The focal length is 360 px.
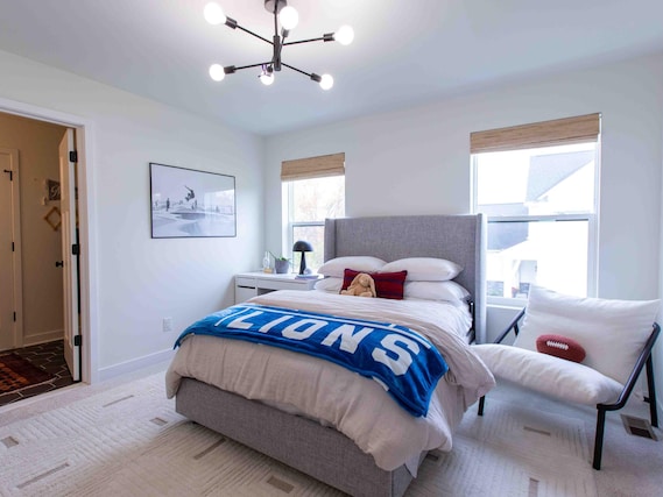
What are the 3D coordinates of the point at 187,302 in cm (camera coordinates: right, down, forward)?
(-150, 55, 362)

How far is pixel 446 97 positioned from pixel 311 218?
1.93 meters

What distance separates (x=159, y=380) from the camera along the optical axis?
292 centimetres

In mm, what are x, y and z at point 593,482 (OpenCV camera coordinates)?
(1265, 1133, 1779)

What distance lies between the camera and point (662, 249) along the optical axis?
2.51m

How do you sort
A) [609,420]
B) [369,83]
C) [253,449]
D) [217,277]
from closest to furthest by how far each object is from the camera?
1. [253,449]
2. [609,420]
3. [369,83]
4. [217,277]

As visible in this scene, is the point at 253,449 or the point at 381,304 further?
the point at 381,304

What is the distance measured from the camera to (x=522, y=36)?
2.30m

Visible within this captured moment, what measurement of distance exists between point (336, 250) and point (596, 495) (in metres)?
2.69

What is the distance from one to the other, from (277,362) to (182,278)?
220 centimetres

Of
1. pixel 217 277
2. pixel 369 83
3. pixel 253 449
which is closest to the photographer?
pixel 253 449

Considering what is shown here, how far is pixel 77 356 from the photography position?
2.84 meters

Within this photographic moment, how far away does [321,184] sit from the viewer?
424 centimetres

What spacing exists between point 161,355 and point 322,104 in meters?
2.86

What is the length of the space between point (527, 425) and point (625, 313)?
3.12 ft

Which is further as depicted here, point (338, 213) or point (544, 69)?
point (338, 213)

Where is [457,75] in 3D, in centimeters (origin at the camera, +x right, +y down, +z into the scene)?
(97, -135, 281)

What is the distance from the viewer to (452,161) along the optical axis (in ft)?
10.9

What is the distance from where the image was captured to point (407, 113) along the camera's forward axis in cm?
351

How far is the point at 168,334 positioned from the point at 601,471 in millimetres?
3376

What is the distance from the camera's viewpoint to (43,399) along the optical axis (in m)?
2.54

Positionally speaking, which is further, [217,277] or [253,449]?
[217,277]

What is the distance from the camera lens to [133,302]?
3.13 meters
